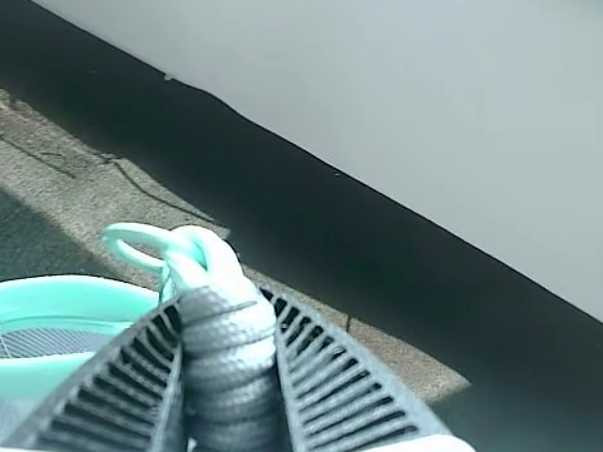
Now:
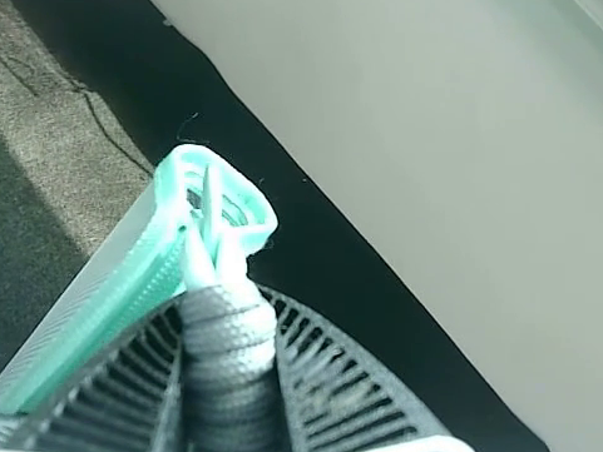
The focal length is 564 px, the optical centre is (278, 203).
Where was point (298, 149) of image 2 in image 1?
[320, 147]
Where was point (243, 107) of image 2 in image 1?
[258, 127]
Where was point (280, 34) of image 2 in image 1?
[265, 49]
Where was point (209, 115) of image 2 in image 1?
[230, 145]
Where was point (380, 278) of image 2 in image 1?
[438, 241]
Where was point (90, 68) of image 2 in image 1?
[113, 138]
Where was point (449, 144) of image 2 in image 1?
[451, 89]
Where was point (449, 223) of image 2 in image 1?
[480, 164]
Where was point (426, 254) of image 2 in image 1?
[472, 202]
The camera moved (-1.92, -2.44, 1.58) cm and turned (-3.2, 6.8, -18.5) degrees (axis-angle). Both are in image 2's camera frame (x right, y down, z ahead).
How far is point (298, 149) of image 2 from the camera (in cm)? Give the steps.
Same point in image 1: (320, 147)
Lens distortion: small
Corrected for the turn = (320, 147) rotated by (3.2, -6.8, 18.5) degrees = (275, 121)
Disparity in y = 121 - 149 = -28 px
Pixels from centre = 121 - 203 = -82 px
Depth = (focal length * move down - pixels from centre * move ahead) / disparity = (564 * (-2.44) - (-82) * 1.58) / (-28) = (-1376.16 - (-129.56)) / (-28) = -1246.6 / (-28) = 44.5 cm
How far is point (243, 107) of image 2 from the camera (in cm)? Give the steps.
Same point in image 1: (258, 127)
Lens distortion: small
Corrected for the turn = (258, 127) rotated by (3.2, -6.8, 18.5) degrees = (222, 81)
Disparity in y = 81 - 107 = -26 px
Pixels from centre = 81 - 203 = -122 px
Depth = (focal length * move down - pixels from centre * move ahead) / disparity = (564 * (-2.44) - (-122) * 1.58) / (-26) = (-1376.16 - (-192.76)) / (-26) = -1183.4 / (-26) = 45.5 cm
